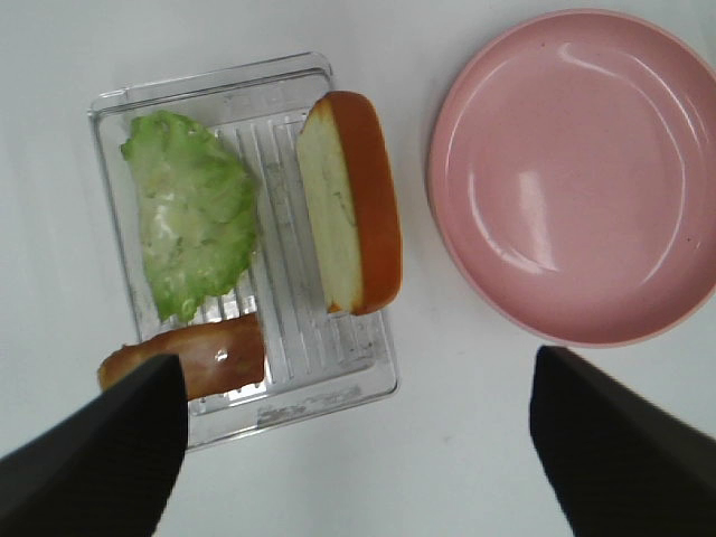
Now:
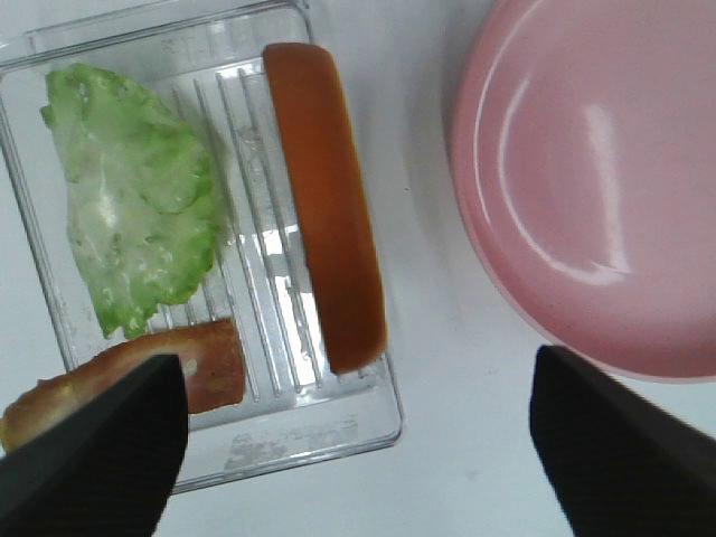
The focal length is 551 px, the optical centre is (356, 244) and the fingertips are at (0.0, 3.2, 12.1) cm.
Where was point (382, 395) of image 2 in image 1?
[378, 369]
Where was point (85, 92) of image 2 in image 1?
[167, 130]
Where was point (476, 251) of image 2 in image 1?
[450, 254]
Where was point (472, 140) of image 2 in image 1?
[445, 172]
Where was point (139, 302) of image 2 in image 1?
[192, 292]
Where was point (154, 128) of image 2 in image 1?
[212, 159]
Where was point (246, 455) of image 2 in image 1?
[273, 415]
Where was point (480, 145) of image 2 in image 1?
[450, 177]
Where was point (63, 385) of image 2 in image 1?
[136, 352]
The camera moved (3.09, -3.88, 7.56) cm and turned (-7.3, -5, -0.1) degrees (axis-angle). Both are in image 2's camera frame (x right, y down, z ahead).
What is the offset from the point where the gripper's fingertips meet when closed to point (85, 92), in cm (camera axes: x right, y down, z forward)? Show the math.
In image 1: (167, 130)
Lens distortion: small
Without the rotation = (167, 130) rotated by (7.3, 5, 0.1) degrees = (214, 58)
Parallax in x = 214 - 85 = 129 px
Pixels from centre = 214 - 356 = -142 px
Depth = (focal length * move right - pixels from centre * move ahead) / parallax = (551 * 3.09 - (-142) * 7.56) / 129 = (1702.59 - (-1073.52)) / 129 = 2776.11 / 129 = 21.5 cm
Right of the camera ≈ -10.4 cm
Down from the camera ≈ -5.9 cm
Offset = (right, down, depth) - fingertips = (-10.4, -5.9, 21.5) - (0.0, 3.2, 12.1) = (-10.4, -9.1, 9.4) cm
Between the fingers? no
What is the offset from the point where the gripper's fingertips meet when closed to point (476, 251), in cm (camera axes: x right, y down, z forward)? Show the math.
In image 1: (450, 254)
Lens distortion: small
Without the rotation = (450, 254) rotated by (7.3, 5, 0.1) degrees = (501, 183)
Parallax in y = 183 - 251 = -68 px
Pixels from centre = 183 - 244 = -61 px
Depth = (focal length * move down - pixels from centre * move ahead) / parallax = (551 * (-3.88) - (-61) * 7.56) / (-68) = (-2137.88 - (-461.16)) / (-68) = -1676.72 / (-68) = 24.7 cm
Right of the camera = (x - centre x) * depth / focal length = (476 - 356) * 24.7 / 551 = 5.4 cm
Down from the camera = (y - centre y) * depth / focal length = (251 - 244) * 24.7 / 551 = 0.3 cm
Offset = (right, down, depth) - fingertips = (5.4, 0.3, 24.7) - (0.0, 3.2, 12.1) = (5.4, -2.9, 12.6) cm
Between the fingers? no
